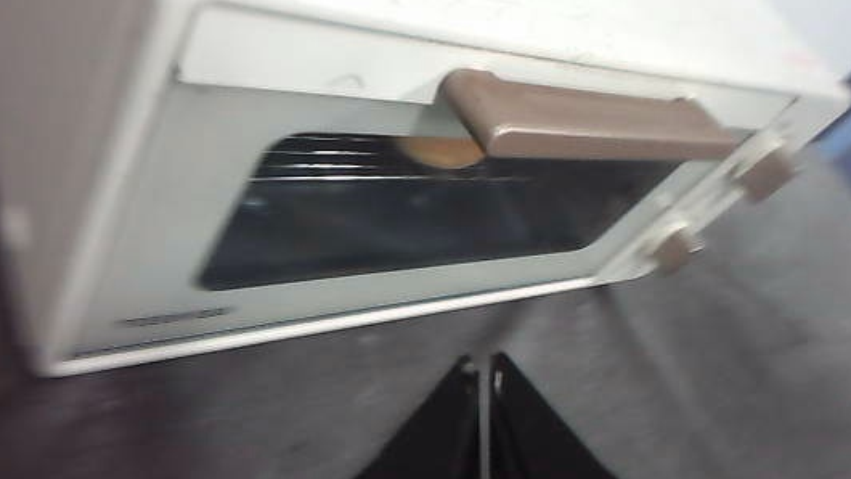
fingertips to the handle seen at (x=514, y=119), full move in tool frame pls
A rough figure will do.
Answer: Right 8mm, then up 21mm, then forward 89mm
